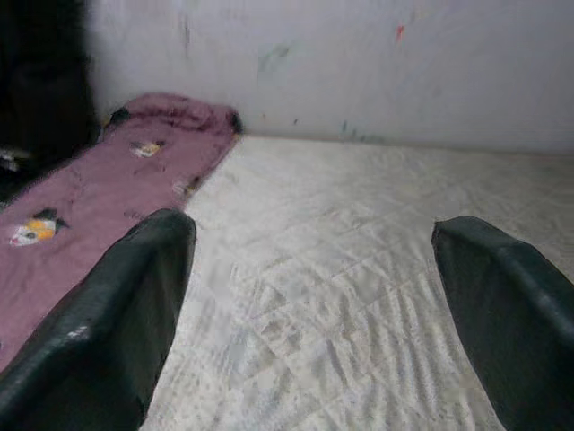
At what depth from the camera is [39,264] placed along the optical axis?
0.698 m

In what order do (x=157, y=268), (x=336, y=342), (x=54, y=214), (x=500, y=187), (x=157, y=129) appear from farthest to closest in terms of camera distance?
(x=157, y=129) → (x=500, y=187) → (x=54, y=214) → (x=336, y=342) → (x=157, y=268)

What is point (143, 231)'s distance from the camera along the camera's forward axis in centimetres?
8.1

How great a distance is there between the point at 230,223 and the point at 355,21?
79.7 centimetres

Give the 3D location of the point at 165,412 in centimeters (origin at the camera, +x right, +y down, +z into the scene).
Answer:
(-15.8, 26.2, 47.7)

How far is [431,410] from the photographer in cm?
48.6

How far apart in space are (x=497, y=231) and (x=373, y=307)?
0.590 metres

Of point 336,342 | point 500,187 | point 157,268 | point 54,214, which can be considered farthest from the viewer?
point 500,187

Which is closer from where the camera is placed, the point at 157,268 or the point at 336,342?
the point at 157,268

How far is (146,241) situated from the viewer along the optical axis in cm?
7.6

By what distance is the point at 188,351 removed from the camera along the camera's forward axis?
55.8 centimetres

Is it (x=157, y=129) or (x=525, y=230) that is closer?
(x=525, y=230)

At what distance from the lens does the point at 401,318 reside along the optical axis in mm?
625

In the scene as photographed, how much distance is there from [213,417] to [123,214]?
540mm

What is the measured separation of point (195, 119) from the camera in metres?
1.284

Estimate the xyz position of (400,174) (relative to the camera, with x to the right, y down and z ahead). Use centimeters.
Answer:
(35.1, -11.6, 112.4)

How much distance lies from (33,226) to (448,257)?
944 millimetres

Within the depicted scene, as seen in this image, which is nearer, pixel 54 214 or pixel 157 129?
pixel 54 214

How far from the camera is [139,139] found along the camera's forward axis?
1221mm

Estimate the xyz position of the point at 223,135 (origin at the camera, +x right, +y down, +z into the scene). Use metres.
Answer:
(-0.218, -0.266, 1.263)

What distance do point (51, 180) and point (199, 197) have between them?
40.6cm

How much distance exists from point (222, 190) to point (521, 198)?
0.830 m

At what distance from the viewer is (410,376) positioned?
529mm
